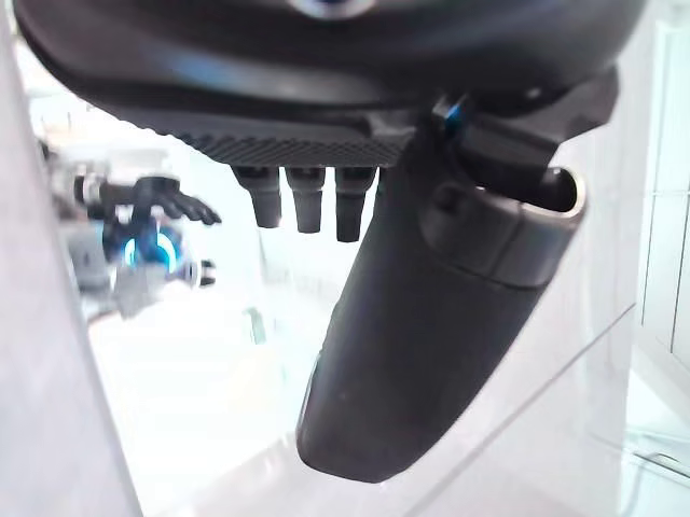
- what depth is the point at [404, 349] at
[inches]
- 3.0 inches
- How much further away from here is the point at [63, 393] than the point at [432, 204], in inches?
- 7.3 inches
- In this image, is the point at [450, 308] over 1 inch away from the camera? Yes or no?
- yes
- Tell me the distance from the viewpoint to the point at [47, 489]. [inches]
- 9.5 inches
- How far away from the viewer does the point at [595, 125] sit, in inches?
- 2.1 inches
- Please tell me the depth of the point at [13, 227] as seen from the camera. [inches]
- 8.9 inches
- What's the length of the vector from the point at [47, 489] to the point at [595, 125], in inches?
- 14.9 inches
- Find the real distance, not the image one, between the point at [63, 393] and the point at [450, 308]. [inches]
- 12.1 inches
